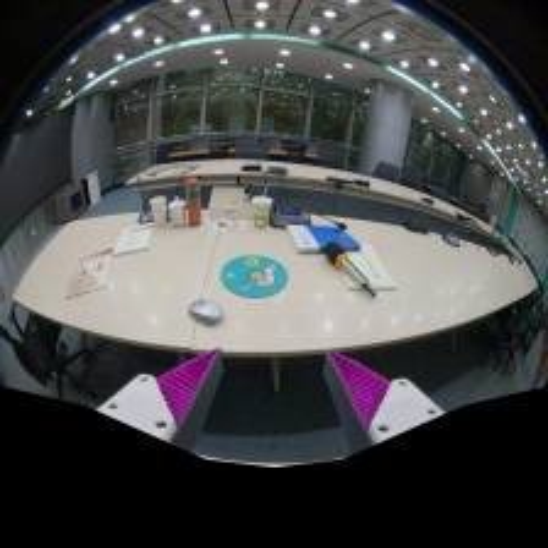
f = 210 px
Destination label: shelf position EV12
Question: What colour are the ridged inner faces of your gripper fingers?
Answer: They are bright purple-magenta.

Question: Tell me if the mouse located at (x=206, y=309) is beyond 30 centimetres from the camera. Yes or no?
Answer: yes

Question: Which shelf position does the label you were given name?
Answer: Shelf position EV12

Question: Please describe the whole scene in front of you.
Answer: A wide fisheye view shows a large meeting room with long, pale curved tables and many ceiling lights. On the nearest table are a computer mouse, a round teal mat, papers and books, and a group of bottles and cups. Two gripper fingers reach in from the bottom of the view.

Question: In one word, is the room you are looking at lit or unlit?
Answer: Lit

